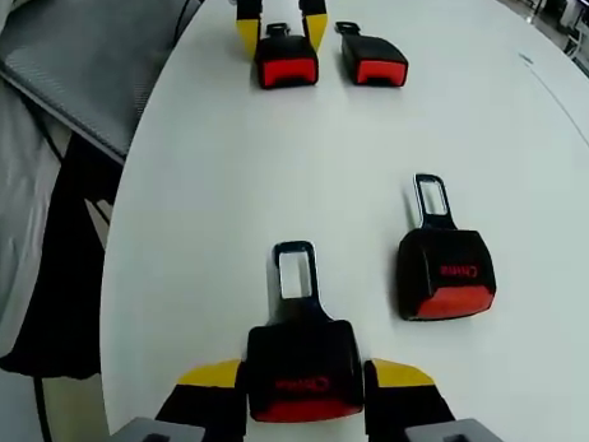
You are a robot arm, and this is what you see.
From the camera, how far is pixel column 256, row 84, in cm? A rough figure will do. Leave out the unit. 23
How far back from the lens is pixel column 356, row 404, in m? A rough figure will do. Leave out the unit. 0.09
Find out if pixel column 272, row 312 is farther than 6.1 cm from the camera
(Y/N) Y.
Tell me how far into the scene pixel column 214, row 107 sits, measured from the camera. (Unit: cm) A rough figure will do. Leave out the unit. 21
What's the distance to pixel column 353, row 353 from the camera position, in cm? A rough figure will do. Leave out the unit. 11
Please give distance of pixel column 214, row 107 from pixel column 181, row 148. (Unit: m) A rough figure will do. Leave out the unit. 0.05
